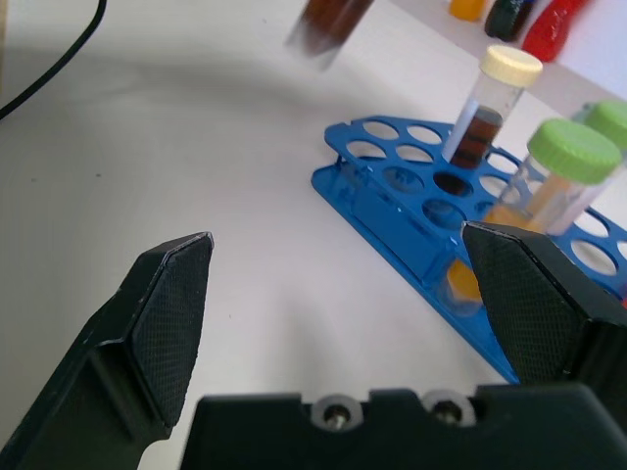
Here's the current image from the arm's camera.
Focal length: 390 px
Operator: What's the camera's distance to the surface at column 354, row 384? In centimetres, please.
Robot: 18.9 centimetres.
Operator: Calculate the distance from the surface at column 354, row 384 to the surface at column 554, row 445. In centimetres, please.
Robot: 15.6 centimetres.
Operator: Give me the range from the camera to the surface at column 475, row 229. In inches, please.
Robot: 3.8 inches.
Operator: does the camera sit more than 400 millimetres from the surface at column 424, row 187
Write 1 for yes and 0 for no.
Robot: 0
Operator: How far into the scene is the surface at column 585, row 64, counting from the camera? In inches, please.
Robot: 25.6 inches.
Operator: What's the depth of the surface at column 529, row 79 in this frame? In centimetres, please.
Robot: 22.8 centimetres.
